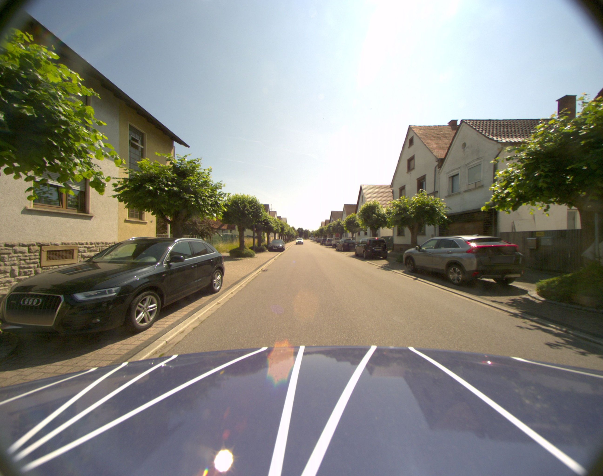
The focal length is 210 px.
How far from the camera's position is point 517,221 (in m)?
11.0

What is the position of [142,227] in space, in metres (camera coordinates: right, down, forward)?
(-7.89, -0.65, 10.41)

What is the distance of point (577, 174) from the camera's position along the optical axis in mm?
4749

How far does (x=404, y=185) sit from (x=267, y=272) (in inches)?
677

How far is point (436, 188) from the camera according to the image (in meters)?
16.0

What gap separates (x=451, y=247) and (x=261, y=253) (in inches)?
682

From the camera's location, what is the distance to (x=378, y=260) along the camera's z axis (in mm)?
15614

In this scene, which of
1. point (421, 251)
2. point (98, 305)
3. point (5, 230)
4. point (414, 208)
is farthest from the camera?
point (414, 208)

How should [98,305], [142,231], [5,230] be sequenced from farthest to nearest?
[142,231]
[5,230]
[98,305]

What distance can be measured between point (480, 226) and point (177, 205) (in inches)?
608

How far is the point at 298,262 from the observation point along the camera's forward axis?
14489 millimetres

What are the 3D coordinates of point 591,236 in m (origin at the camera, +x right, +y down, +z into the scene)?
(6.64, -0.09, 4.87)

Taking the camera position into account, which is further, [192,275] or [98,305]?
[192,275]

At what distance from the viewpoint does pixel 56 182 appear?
12.3 feet

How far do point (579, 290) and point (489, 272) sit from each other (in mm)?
1706

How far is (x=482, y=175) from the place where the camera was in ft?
39.8

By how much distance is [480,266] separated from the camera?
20.4 ft

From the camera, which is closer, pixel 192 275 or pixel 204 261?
pixel 192 275

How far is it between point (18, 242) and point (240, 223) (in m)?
10.4

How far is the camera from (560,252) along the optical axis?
8.45 m

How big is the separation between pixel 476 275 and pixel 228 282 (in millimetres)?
8194

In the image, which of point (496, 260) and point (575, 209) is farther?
point (496, 260)

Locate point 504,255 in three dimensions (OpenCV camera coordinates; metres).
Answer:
(6.08, 0.46, 6.37)
